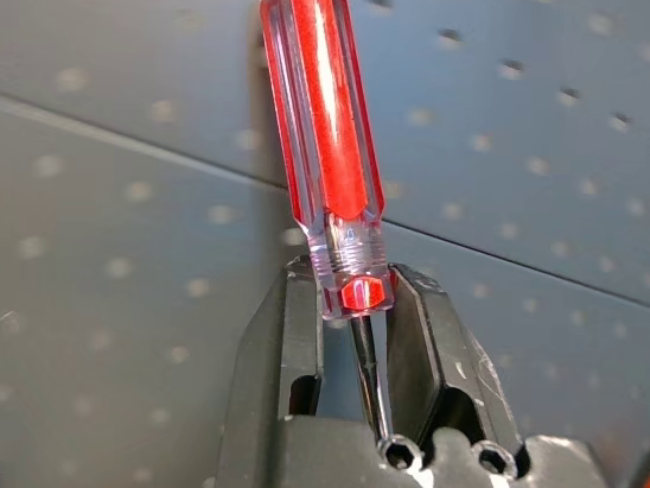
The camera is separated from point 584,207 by 0.180 m.
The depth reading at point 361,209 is 0.114 m.
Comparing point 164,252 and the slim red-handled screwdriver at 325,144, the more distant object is point 164,252.
